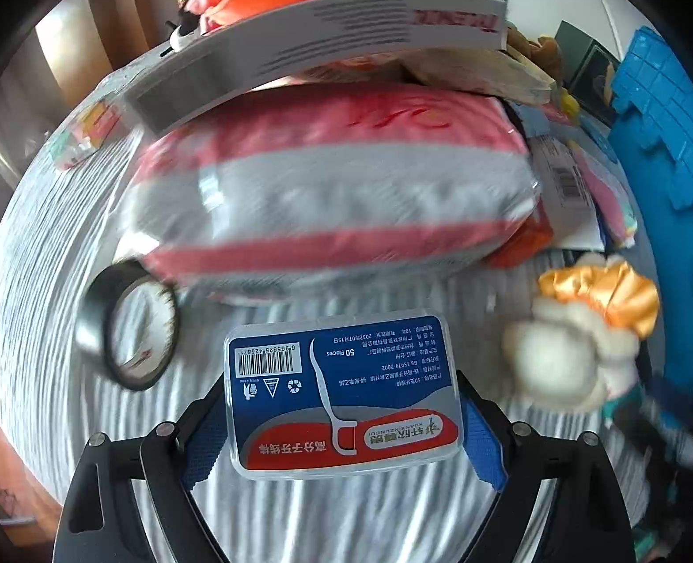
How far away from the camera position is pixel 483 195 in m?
0.062

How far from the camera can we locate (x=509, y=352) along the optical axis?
4.39 inches

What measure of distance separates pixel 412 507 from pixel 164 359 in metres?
0.143

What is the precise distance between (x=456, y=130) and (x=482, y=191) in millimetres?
19

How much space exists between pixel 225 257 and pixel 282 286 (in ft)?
0.093

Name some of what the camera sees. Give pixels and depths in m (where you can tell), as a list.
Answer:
- blurred pink-and-white plastic-wrapped pack (331, 189): 0.060 m
- black tape roll (130, 323): 0.118 m
- striped worktop (49, 269)
- orange satin bow (604, 291)

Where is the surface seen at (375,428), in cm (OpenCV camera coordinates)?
(0.9, 4.5, 7.5)

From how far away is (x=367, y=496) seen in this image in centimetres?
9.5

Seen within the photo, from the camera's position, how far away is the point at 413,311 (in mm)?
93

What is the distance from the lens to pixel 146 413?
0.101 m

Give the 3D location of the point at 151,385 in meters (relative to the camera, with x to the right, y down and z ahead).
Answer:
(-0.101, 0.052, 0.107)

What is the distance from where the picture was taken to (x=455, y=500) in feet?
0.305

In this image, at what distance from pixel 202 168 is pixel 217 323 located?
8.6 centimetres

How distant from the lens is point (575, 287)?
0.105 meters

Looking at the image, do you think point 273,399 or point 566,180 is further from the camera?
point 566,180

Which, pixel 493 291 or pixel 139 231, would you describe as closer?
pixel 139 231

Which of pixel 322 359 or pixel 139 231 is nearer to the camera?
pixel 139 231

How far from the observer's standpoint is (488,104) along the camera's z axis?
67 mm
